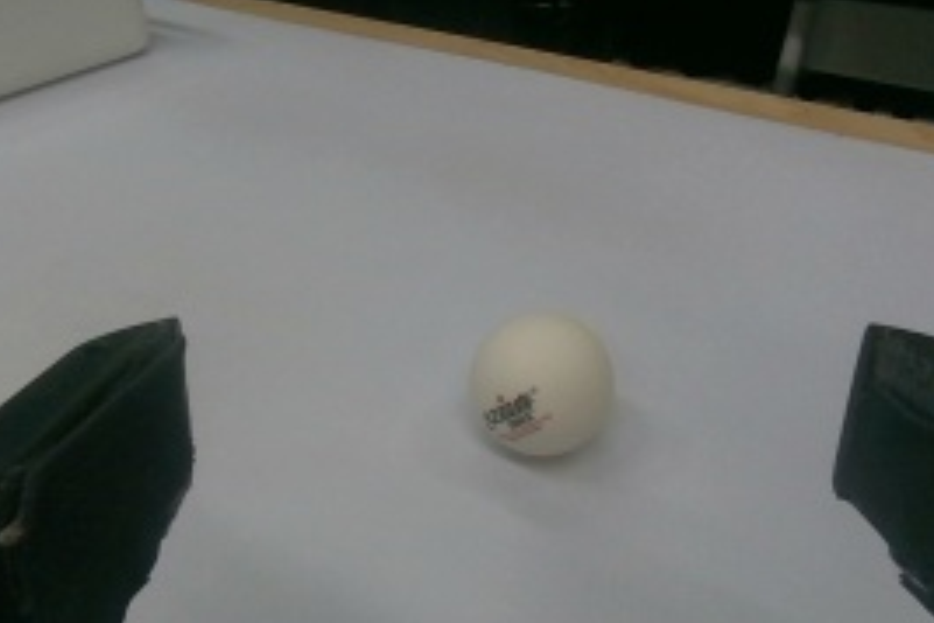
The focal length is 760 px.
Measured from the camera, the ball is 7.7 inches away.
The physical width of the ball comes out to 1.5 inches.
